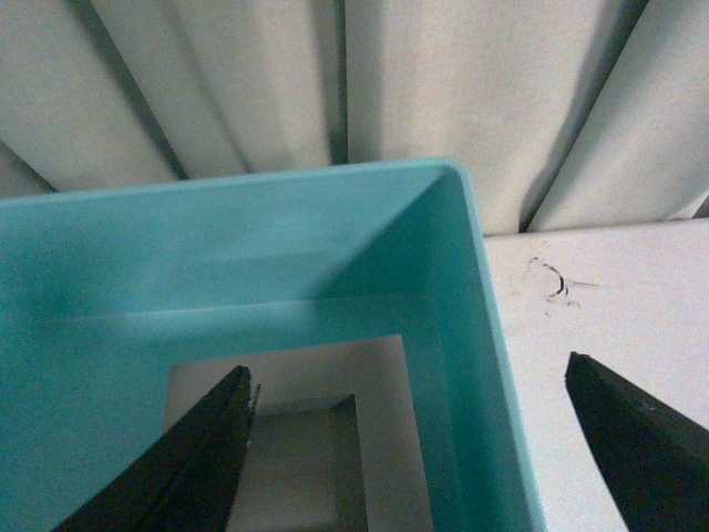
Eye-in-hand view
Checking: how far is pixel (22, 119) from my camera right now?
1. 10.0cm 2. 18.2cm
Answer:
2.
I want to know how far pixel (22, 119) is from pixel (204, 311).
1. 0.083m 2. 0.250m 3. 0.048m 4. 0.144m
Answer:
4.
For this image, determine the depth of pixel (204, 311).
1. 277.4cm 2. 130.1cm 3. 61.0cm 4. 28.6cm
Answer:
4.
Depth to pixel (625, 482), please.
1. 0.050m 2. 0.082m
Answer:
2.
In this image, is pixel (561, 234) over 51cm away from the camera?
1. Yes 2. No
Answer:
2.
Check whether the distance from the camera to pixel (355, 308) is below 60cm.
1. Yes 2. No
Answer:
1.
